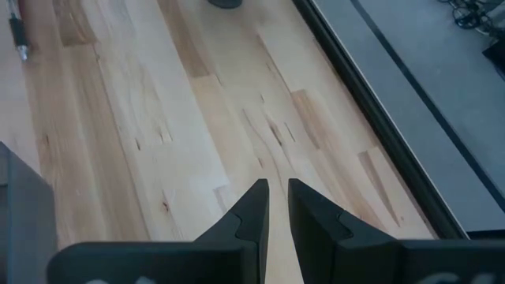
Lining my fingers up with the pen at (16,23) takes a sideways move of 294 millimeters left.
